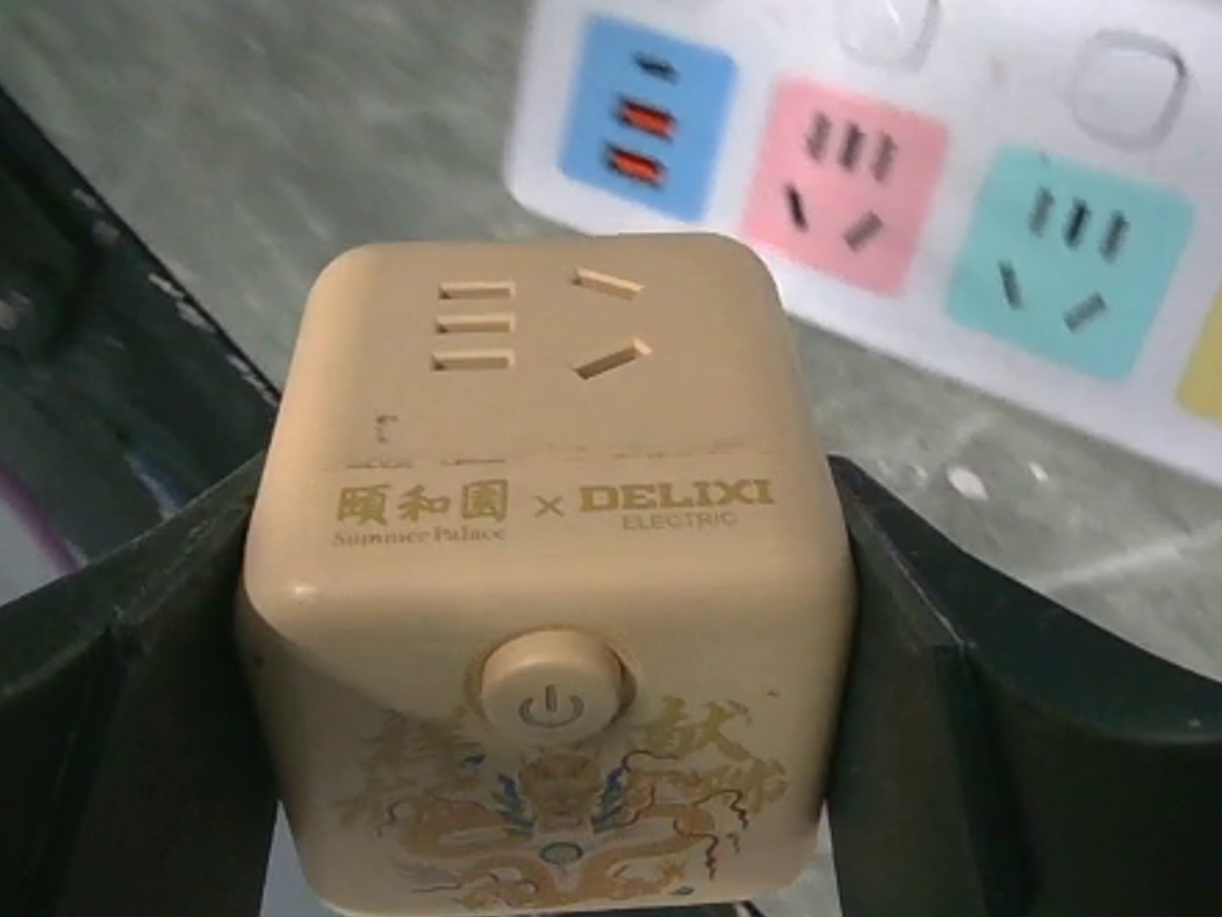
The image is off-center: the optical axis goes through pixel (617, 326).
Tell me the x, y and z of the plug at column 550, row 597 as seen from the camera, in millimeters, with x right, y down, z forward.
(-6, 23, 104)

